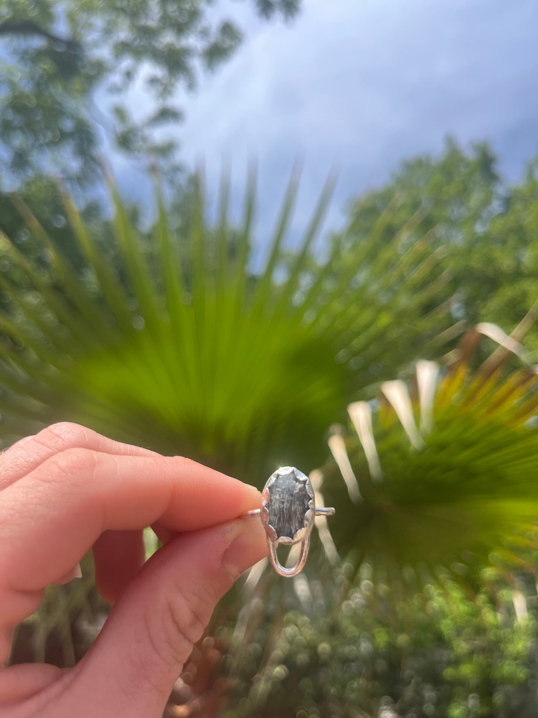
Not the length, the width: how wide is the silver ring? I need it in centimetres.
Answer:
1.9 centimeters
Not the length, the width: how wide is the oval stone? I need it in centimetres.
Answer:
0.9 centimeters
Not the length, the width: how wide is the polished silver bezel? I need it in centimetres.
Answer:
1.2 centimeters
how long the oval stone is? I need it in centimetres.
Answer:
1.6 centimeters
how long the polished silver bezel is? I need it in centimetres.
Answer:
1.8 centimeters
